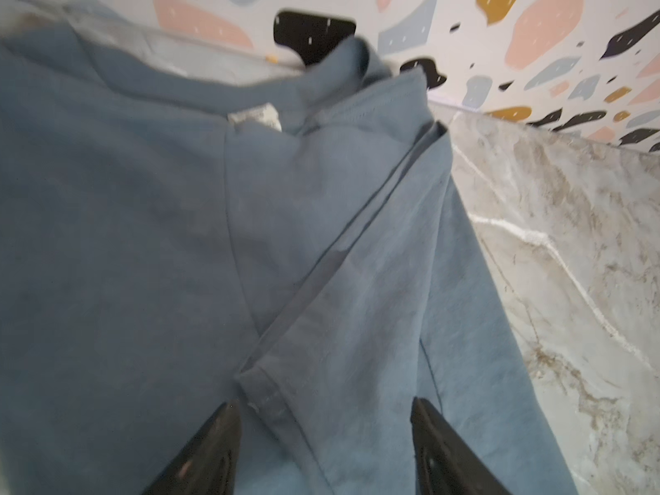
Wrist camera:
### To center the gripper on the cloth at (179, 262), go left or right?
left

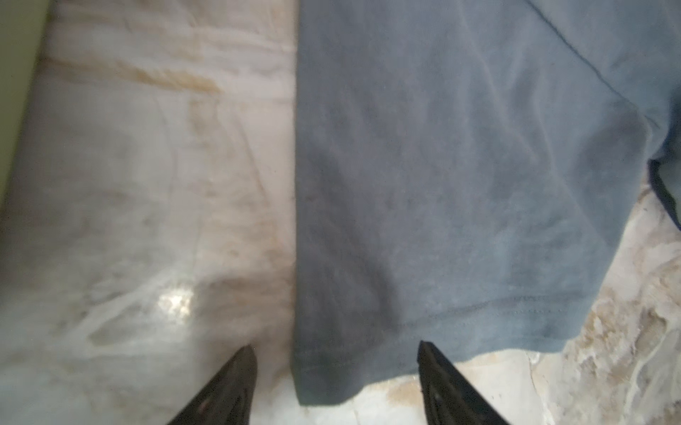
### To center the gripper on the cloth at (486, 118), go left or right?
right

